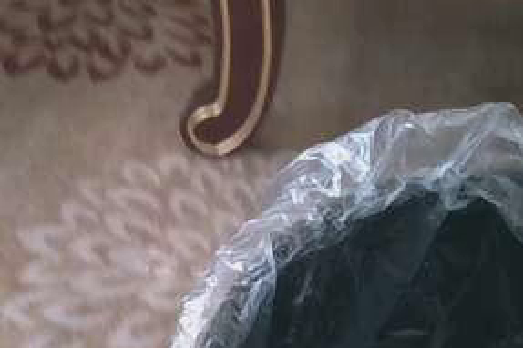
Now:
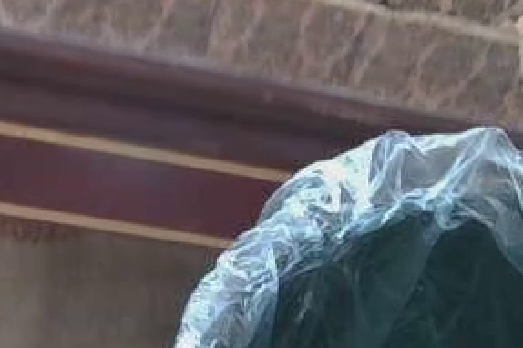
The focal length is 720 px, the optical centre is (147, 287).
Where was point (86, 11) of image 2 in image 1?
out of view
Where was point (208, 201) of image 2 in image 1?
out of view
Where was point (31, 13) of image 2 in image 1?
out of view
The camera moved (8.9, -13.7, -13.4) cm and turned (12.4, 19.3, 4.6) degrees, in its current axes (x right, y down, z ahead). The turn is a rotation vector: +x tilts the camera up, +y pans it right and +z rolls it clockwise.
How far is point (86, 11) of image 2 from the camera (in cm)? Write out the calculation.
In image 1: out of view, so can't triangulate
Depth ≈ 84.5 cm
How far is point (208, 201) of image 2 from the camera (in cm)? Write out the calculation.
In image 1: out of view, so can't triangulate
Depth ≈ 80.8 cm
